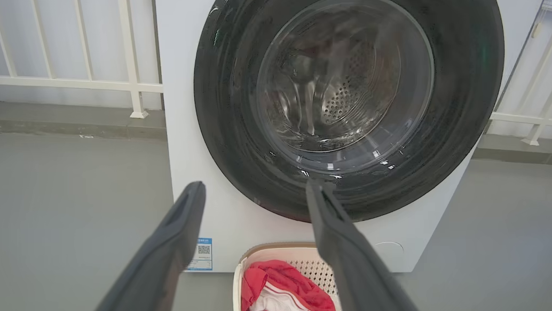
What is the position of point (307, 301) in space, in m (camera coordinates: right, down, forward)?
(0.058, 0.270, 0.507)

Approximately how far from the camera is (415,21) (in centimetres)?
37.0

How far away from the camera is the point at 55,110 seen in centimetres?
113.2

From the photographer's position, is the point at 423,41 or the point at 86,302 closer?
the point at 423,41

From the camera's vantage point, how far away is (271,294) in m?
0.475

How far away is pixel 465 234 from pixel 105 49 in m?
1.492

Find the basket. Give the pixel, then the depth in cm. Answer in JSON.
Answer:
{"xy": [246, 261], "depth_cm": 51.4}

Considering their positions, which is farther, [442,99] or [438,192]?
[438,192]

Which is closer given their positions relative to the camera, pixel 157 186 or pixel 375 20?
pixel 375 20

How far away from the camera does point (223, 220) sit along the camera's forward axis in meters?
0.533

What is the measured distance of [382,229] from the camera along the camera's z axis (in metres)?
0.595

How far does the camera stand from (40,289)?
53.5 centimetres

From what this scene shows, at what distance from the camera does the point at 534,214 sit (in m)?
0.982

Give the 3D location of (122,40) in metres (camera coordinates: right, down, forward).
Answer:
(-0.640, -0.479, 1.037)

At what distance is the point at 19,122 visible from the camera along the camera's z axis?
3.349ft

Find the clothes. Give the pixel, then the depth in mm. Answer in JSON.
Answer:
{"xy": [291, 308], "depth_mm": 453}

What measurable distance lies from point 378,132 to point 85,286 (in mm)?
694

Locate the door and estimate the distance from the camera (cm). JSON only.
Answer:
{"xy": [227, 132], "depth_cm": 40.9}

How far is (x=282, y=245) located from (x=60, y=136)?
43.93 inches

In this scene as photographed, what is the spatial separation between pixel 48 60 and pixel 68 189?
628 mm
